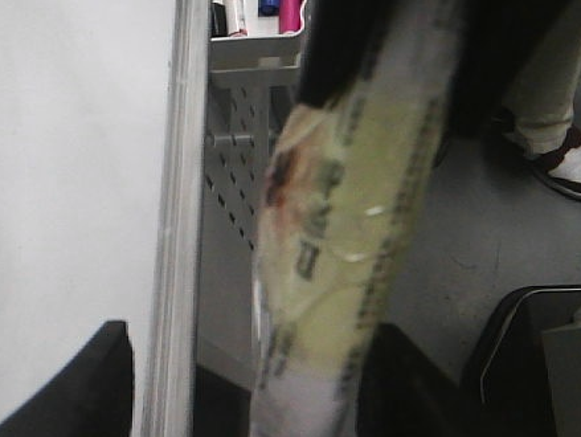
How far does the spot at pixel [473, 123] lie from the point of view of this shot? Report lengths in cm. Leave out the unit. 9.5
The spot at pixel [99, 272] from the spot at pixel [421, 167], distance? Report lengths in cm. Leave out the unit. 18.0
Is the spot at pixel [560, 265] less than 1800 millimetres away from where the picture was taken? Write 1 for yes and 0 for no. 1
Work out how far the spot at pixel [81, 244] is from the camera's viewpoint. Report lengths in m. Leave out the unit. 0.243
